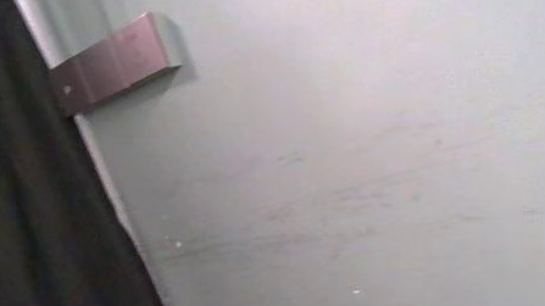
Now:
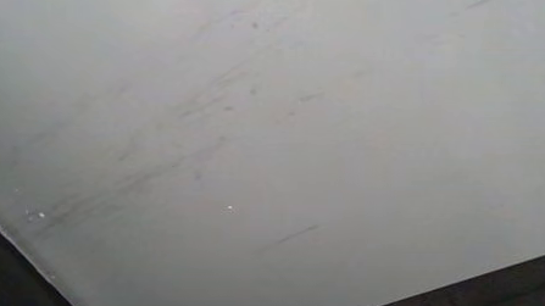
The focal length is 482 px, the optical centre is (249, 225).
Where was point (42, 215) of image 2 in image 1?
[178, 244]
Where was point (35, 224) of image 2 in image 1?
[169, 250]
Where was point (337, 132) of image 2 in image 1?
[487, 256]
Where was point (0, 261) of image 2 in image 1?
[130, 274]
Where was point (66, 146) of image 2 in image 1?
[223, 194]
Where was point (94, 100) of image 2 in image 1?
[263, 163]
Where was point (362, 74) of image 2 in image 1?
[531, 213]
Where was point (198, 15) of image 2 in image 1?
[386, 118]
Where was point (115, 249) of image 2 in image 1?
[233, 294]
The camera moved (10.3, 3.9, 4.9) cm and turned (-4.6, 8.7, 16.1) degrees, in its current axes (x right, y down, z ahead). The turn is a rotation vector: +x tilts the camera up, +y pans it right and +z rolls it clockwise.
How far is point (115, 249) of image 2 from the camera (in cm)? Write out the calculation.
Same point in image 1: (233, 294)
Lens distortion: small
With the camera's turn undone = (233, 294) rotated by (4.6, -8.7, -16.1) degrees = (175, 268)
Shift in x = 175 - 115 = 60 px
Pixels from centre = 175 - 249 = -74 px
Depth = (focal length * move right - pixels from centre * move ahead) / shift = (482 * 10.3 - (-74) * 4.9) / 60 = (4964.6 - (-362.6)) / 60 = 5327.2 / 60 = 88.8 cm
